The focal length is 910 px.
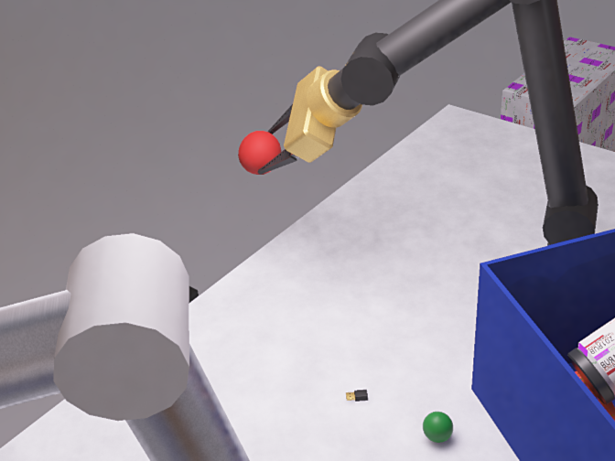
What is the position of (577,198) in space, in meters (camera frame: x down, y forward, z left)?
(-0.045, 1.301, -0.381)

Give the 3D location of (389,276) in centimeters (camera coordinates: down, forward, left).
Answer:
(7.4, 147.2, -13.2)

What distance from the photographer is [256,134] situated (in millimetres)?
1430

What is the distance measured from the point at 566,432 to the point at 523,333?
11.8 centimetres

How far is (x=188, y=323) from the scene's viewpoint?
521 mm

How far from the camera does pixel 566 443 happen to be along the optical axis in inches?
40.21

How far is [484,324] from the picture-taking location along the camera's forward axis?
1.17m

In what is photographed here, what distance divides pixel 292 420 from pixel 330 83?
46.6 centimetres

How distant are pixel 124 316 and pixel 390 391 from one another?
83.8 centimetres

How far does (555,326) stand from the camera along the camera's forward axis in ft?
4.06

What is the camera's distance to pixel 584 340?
108.7cm

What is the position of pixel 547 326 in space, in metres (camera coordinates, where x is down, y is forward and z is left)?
(0.128, 1.231, -0.320)

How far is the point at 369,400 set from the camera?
4.122ft

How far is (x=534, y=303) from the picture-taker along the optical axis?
1198mm

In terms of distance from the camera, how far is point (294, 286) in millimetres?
1464

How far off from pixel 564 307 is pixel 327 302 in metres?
0.37
